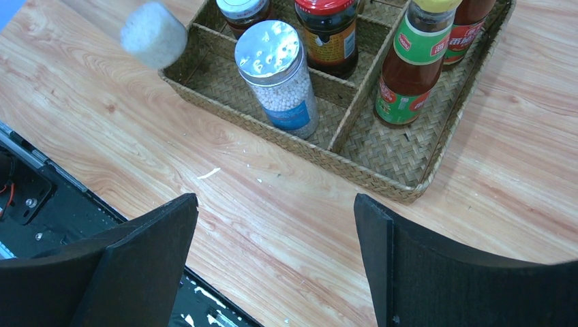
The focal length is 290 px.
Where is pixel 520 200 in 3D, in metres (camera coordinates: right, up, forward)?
(0.249, -0.041, 0.308)

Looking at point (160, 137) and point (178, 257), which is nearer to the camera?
point (178, 257)

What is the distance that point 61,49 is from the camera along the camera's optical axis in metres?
0.516

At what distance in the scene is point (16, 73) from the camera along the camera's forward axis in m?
0.521

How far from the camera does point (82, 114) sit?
464 millimetres

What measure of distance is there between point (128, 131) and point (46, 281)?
0.430 metres

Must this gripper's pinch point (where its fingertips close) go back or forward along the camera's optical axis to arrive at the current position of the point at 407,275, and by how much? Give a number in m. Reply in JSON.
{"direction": "back", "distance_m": 0.065}

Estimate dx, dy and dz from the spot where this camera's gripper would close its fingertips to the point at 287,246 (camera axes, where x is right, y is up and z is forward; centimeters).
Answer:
(0.8, -8.0, 19.3)

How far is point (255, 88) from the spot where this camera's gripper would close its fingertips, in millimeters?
141

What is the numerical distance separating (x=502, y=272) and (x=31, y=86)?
681 millimetres

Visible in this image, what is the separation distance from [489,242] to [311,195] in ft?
0.634

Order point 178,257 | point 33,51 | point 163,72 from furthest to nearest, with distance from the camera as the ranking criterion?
1. point 33,51
2. point 163,72
3. point 178,257

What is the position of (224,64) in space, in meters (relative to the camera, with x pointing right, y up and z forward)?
(-0.092, 0.145, 0.433)

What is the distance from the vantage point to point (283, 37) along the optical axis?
0.241m

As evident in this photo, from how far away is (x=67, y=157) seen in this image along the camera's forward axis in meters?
0.445

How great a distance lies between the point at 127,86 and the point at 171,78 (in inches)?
4.54

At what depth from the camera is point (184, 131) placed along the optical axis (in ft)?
1.364

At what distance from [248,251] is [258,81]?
20.6cm

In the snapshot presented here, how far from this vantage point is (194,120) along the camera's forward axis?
418mm

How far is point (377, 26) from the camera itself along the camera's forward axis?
0.338 metres

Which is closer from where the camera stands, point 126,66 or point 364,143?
point 364,143

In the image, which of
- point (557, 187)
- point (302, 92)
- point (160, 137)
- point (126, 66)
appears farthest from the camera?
point (126, 66)

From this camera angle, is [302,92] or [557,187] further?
[557,187]

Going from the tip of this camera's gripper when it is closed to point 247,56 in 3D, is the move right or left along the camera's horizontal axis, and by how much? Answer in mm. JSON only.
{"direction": "left", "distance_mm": 26}

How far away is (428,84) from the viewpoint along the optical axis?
26.3 cm

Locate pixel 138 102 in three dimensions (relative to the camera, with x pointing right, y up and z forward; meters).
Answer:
(-0.227, 0.092, 0.448)

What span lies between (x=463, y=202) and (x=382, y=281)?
0.266 metres
